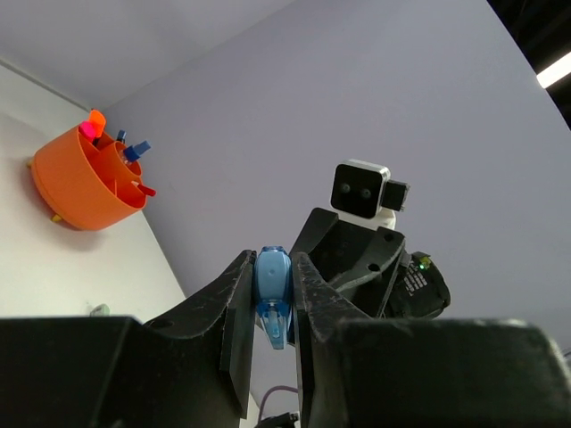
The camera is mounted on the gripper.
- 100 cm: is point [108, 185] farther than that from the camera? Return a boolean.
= False
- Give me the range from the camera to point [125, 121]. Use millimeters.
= 861
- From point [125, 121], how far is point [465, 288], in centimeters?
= 89.6
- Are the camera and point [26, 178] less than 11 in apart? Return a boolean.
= False
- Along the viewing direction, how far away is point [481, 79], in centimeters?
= 78.1
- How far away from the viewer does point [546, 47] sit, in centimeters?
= 230.4
